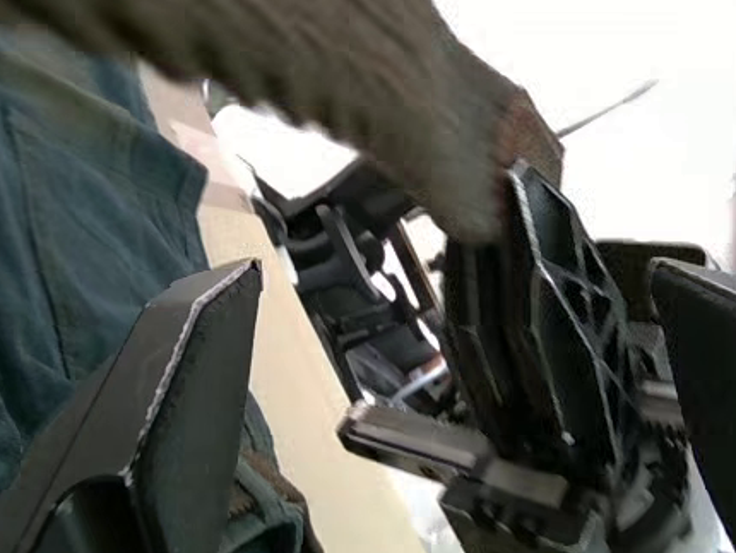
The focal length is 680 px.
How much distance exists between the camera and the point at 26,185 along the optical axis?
317mm

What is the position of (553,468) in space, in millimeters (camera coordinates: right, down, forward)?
(40, 41, 144)

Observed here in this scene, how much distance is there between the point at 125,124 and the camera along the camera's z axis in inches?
17.92

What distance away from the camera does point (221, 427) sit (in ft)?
0.274

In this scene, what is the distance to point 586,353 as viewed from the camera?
128 mm

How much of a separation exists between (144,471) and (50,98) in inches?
14.61

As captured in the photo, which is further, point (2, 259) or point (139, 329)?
point (2, 259)

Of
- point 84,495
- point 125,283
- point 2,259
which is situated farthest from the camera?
point 125,283

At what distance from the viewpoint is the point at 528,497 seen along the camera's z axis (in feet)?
0.479

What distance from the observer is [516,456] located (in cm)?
14.9

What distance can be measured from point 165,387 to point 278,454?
40.1cm

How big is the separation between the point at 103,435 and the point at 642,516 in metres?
0.132

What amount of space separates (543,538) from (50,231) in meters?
0.266

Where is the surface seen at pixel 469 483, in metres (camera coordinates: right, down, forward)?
(0.023, 0.047, 0.155)

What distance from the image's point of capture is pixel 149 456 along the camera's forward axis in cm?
6.4

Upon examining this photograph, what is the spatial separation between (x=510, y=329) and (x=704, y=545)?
8.8 centimetres

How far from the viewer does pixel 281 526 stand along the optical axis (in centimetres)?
31.8

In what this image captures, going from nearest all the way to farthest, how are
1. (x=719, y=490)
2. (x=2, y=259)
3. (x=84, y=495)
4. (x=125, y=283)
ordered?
(x=84, y=495) < (x=719, y=490) < (x=2, y=259) < (x=125, y=283)

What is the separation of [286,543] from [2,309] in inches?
6.38

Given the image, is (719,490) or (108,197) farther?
(108,197)

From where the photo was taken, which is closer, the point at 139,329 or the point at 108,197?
the point at 139,329

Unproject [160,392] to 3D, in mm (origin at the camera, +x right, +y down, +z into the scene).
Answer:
(-20, 11, 68)

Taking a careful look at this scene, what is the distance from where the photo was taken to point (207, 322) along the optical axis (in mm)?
79
